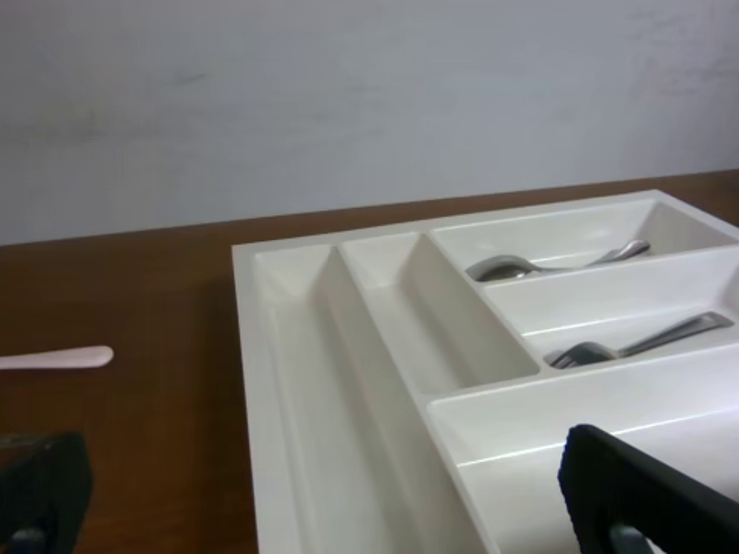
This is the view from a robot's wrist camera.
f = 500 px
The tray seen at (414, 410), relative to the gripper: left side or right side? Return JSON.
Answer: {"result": "right"}
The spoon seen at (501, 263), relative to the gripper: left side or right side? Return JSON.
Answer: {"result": "right"}
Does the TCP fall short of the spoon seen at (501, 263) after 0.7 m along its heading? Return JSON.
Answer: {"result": false}
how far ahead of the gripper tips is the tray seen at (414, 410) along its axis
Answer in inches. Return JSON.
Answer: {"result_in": 5.5}
